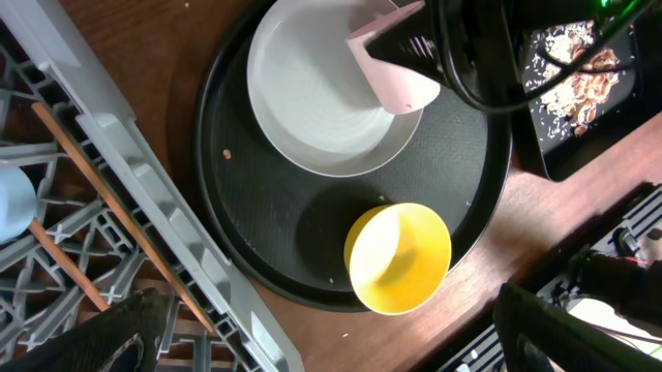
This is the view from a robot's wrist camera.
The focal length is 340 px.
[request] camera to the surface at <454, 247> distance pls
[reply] 41.7 centimetres
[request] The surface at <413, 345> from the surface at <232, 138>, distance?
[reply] 34.0 centimetres
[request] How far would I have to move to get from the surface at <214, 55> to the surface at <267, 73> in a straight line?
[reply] 5.0 centimetres
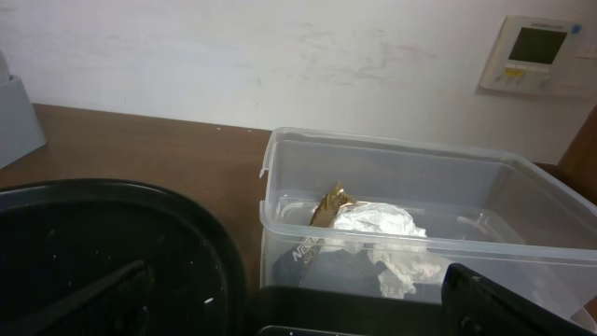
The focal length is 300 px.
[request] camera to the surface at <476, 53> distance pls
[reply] 54.3 centimetres
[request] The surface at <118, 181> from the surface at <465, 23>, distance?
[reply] 59.7 centimetres
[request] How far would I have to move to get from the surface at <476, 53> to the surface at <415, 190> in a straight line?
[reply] 31.7 centimetres
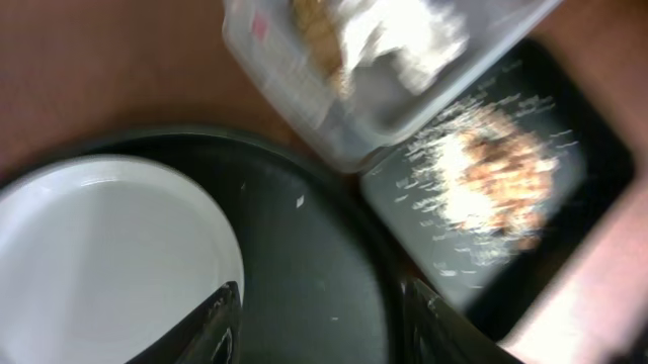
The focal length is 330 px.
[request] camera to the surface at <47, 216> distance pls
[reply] 24.3 centimetres
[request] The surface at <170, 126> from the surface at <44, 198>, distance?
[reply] 10.4 centimetres
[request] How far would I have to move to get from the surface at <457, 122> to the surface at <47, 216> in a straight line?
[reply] 36.7 centimetres
